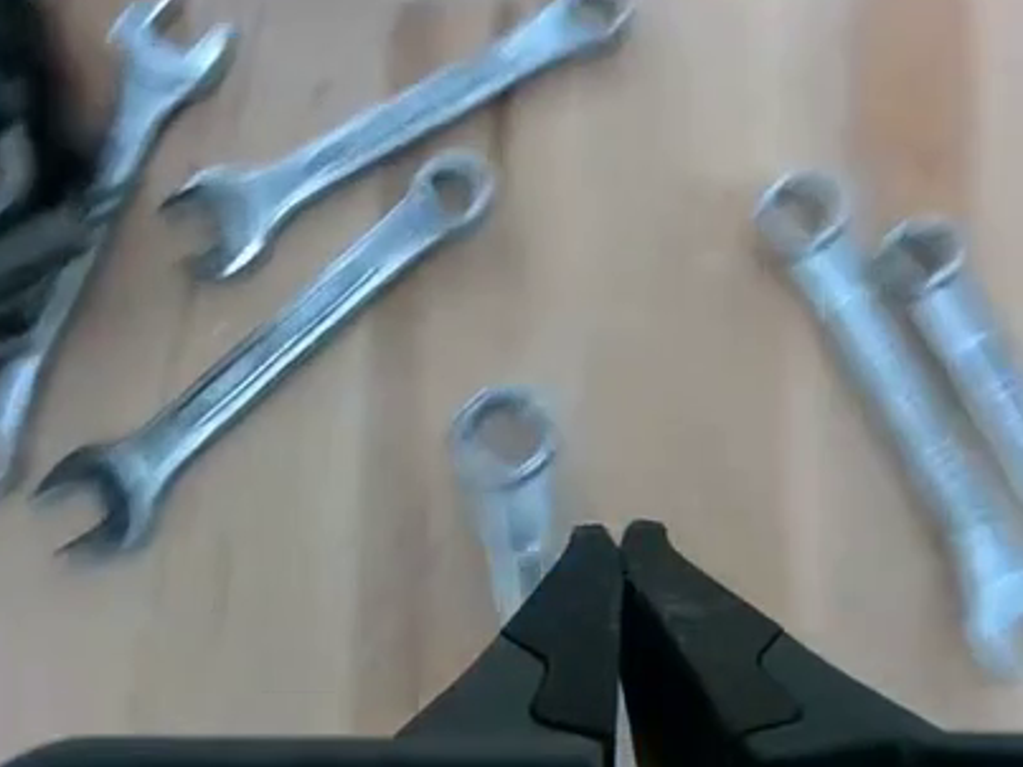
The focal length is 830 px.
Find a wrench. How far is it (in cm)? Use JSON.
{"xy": [514, 481], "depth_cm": 16.5}
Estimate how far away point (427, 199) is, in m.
0.172
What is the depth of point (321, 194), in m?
0.172
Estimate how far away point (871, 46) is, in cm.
18.2
